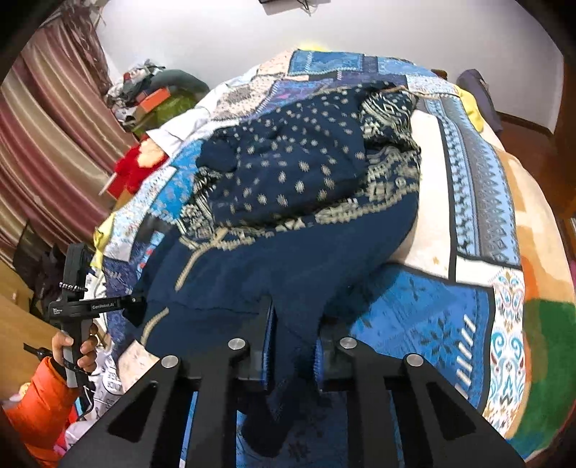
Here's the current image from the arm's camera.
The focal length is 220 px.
measured distance pixel (409, 283) to pixel (238, 119) (centimetres):
60.5
measured distance pixel (254, 96) to pixel (143, 87) (centimetres):
127.4
camera-nearest of pixel (409, 283) and pixel (254, 96):
pixel (409, 283)
pixel (351, 201) depth estimate (centimetres):
23.8
pixel (143, 87) range from camera (centimetres):
105.8
distance from pixel (261, 152) to pixel (351, 201) (centimetres):
15.1
farther one between pixel (238, 119) and pixel (370, 174):
pixel (238, 119)
